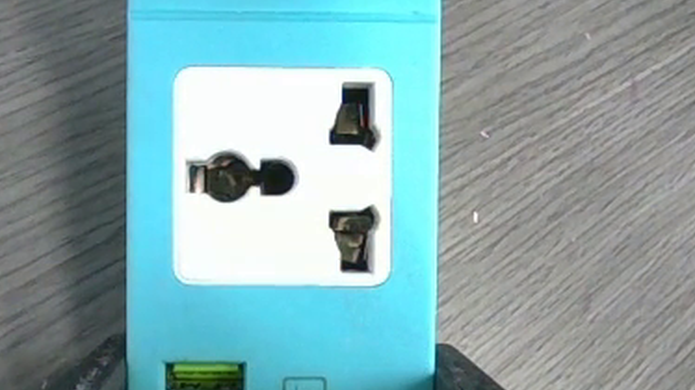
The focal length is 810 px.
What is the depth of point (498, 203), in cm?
21.2
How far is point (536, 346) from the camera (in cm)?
21.0
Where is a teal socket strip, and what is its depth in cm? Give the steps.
Pixel: (283, 324)
Edges: (128, 282), (436, 286)
Size in the image = √((436 − 128)² + (286 − 282)²) = 308 px
Physical size ≈ 4.8 cm
Distance from the camera = focal length × physical size ÷ size in the image = 810 × 4.8 ÷ 308 = 12.6 cm
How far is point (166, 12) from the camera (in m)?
0.12
